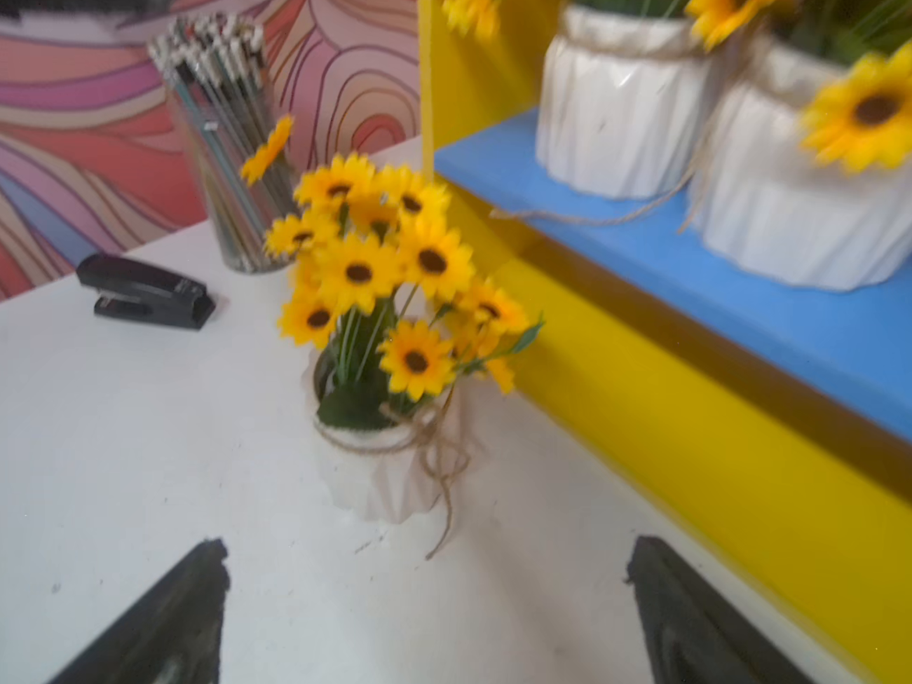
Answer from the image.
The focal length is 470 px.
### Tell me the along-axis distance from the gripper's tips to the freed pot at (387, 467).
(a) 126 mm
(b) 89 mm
a

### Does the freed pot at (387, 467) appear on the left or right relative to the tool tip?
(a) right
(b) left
b

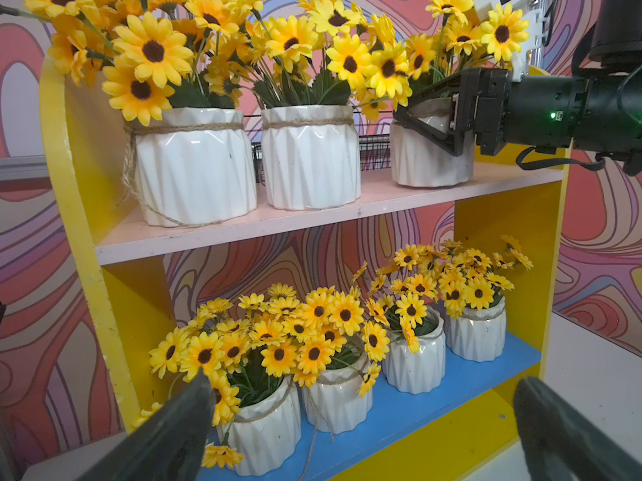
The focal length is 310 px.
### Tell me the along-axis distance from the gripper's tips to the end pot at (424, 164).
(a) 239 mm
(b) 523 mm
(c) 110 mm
a

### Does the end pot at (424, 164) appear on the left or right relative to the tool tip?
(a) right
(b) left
a

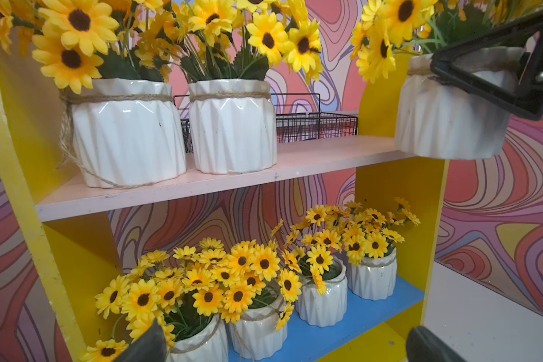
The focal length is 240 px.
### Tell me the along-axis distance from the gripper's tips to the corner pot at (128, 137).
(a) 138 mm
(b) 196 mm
a

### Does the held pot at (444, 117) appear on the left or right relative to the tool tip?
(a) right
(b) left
a

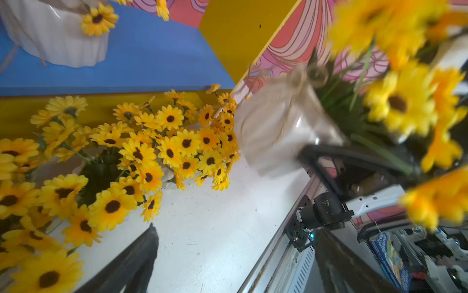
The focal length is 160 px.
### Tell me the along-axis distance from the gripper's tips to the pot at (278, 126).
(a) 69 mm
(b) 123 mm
a

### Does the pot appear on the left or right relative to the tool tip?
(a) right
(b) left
a

